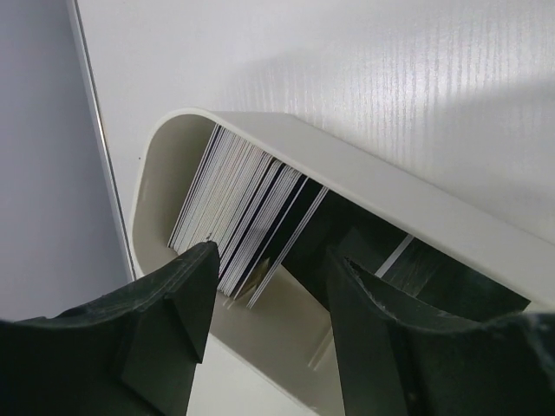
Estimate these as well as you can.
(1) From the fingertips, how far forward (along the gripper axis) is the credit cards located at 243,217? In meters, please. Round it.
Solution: 0.03 m in the pointing direction.
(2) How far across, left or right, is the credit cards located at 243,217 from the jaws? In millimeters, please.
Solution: 14 mm to the left, approximately.
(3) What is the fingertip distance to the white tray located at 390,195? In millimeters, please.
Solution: Around 57 mm to the white tray located at 390,195.
